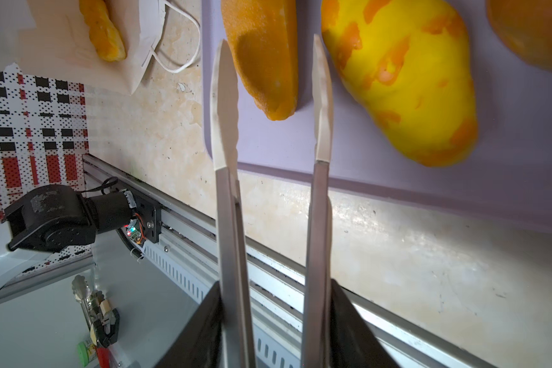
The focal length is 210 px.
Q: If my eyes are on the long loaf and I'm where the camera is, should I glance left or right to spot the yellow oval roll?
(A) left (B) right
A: (B) right
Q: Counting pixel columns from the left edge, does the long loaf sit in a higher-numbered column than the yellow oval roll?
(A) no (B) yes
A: (A) no
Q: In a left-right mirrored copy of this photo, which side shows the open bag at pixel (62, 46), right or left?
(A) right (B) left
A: (A) right
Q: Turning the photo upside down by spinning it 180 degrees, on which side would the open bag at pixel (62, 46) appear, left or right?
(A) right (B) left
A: (A) right
